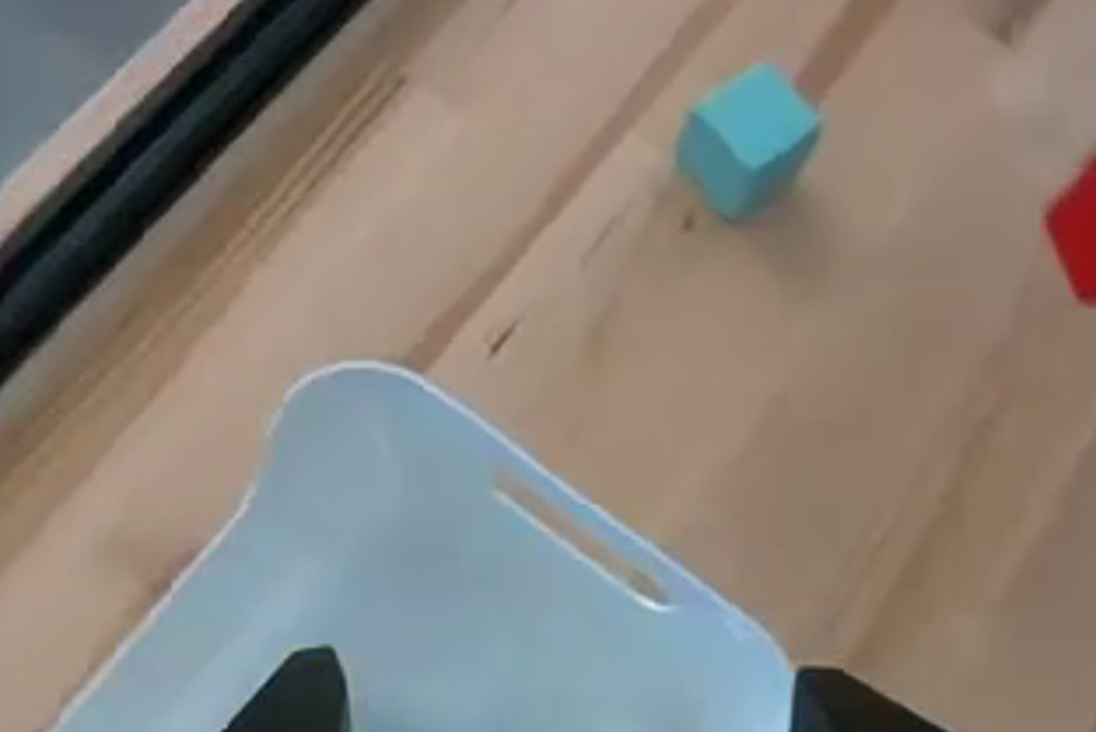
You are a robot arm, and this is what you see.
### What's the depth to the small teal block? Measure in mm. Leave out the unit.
337

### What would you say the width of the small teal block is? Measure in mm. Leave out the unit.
42

